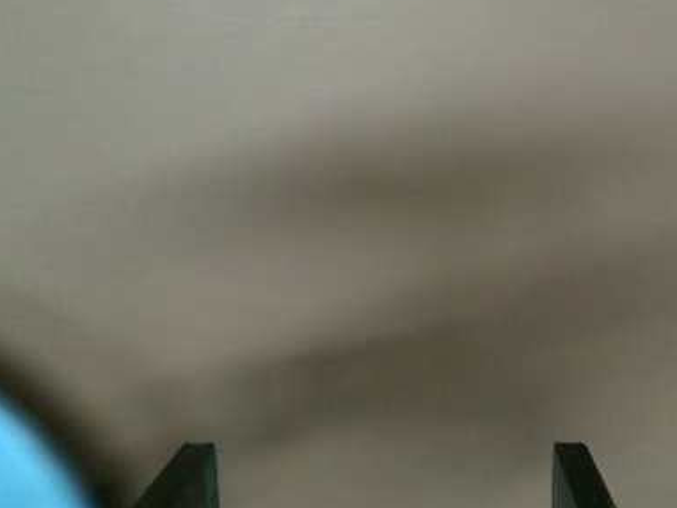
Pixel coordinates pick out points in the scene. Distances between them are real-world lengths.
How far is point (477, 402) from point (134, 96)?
0.484 feet

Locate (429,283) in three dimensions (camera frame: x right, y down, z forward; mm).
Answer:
(30, 9, 224)

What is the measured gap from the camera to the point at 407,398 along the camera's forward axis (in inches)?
9.25

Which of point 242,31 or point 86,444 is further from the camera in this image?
point 86,444

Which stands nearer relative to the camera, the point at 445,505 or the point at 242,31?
the point at 242,31

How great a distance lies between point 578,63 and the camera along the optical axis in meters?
0.202

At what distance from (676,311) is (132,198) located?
0.593 feet

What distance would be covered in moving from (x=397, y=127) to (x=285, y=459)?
0.119m

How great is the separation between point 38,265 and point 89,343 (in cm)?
2.9

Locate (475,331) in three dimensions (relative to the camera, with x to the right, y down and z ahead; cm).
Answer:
(4.6, 2.6, 22.7)

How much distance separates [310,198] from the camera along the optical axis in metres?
0.219

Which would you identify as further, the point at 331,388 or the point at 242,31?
the point at 331,388

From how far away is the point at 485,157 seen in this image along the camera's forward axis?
0.212 m

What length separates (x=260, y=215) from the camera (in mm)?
221

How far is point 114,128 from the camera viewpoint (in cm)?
21.7

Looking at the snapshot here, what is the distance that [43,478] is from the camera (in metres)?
0.226

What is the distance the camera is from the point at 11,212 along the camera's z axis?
0.225m

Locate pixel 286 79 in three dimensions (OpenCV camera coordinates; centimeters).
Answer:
(-1.5, -5.3, 20.9)

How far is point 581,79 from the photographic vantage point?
0.668 feet

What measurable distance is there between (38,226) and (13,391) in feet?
0.185

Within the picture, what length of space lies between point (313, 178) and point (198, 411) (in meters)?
0.087
